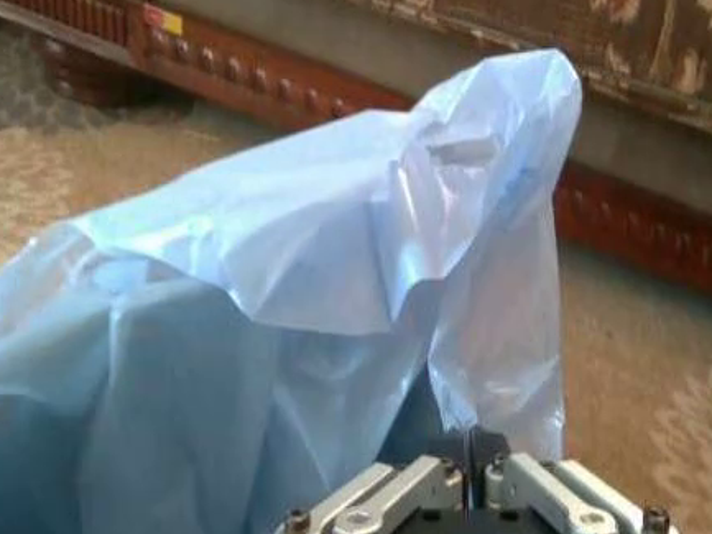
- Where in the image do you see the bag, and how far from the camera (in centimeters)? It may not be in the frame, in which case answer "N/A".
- (277, 296), 20.5 cm
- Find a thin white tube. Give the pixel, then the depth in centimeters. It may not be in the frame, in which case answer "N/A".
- N/A
